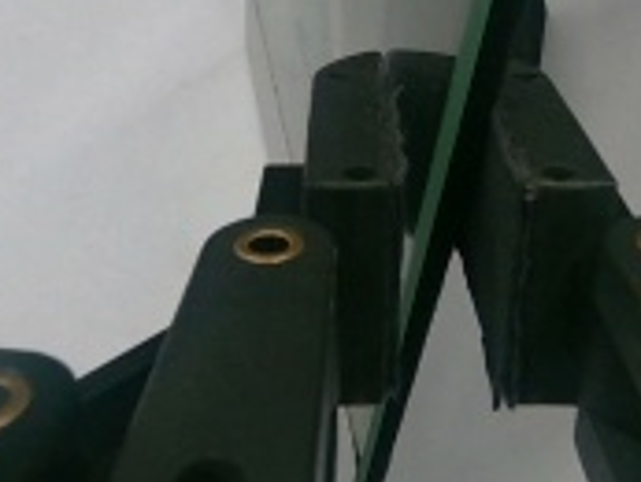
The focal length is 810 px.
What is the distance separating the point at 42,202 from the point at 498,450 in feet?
0.48

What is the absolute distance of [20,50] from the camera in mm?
285

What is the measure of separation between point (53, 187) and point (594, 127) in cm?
15.7

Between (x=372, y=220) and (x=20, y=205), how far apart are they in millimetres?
181

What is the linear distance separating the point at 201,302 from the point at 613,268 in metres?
0.04

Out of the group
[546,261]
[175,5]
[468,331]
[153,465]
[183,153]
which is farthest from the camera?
[175,5]

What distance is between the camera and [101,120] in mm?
256

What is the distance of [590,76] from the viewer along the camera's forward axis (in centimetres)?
23.0

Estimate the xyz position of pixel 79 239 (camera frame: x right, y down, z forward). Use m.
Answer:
(-0.066, -0.001, 0.228)

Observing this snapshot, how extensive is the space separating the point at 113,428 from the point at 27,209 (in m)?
0.18

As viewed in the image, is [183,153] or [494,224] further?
[183,153]

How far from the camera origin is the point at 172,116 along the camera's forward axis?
0.823ft

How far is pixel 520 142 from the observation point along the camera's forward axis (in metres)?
0.09

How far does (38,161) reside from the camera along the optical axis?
0.25 m

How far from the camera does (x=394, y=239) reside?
0.09 meters

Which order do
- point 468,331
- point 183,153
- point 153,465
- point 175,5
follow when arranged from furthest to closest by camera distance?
point 175,5, point 183,153, point 468,331, point 153,465

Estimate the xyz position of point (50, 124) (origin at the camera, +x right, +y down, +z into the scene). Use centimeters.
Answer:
(-8.5, -3.8, 25.8)

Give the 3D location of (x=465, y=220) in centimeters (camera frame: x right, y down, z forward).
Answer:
(1.8, -0.3, 9.6)

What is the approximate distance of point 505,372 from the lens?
8.9cm

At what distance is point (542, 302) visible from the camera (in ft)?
0.27

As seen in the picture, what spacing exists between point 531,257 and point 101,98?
8.17 inches

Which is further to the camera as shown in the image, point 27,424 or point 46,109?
point 46,109

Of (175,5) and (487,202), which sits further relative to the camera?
(175,5)
